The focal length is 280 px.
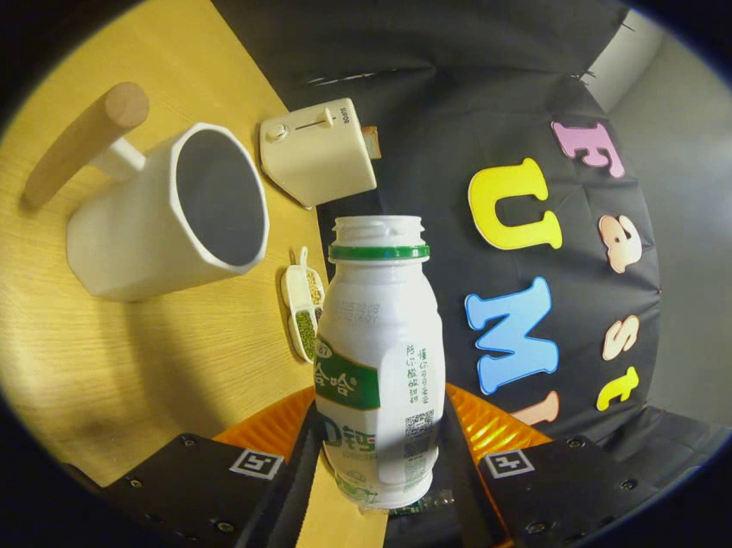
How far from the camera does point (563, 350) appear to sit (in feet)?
2.50

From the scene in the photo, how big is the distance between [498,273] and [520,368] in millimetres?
369

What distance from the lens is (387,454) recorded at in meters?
0.10

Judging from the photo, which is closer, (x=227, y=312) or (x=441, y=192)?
(x=227, y=312)

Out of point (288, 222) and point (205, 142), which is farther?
point (288, 222)

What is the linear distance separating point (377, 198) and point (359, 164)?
362 mm

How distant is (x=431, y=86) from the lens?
35.67 inches

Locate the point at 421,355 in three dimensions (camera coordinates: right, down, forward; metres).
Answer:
(0.020, 0.035, 0.100)

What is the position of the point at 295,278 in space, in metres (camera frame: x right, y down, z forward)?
(-0.119, 0.008, 0.465)

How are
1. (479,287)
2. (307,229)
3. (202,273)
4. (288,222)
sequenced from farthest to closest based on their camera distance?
1. (479,287)
2. (307,229)
3. (288,222)
4. (202,273)

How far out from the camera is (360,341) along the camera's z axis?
3.82 inches

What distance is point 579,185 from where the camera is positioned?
81.6 cm

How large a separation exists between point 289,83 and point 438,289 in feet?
3.75

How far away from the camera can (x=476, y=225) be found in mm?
846

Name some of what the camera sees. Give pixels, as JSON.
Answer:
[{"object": "tabletop", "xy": [129, 361]}]

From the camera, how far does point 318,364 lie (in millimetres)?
109

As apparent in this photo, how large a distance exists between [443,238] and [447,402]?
0.79 meters

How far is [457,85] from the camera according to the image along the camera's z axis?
0.89 m
